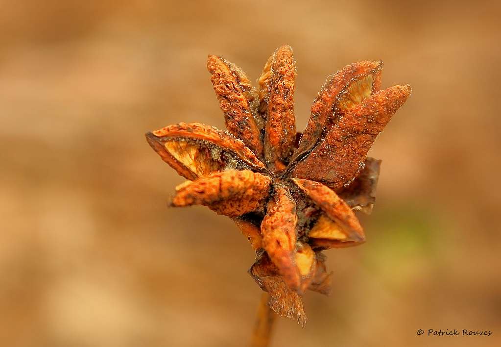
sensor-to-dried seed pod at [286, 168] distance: 2 inches
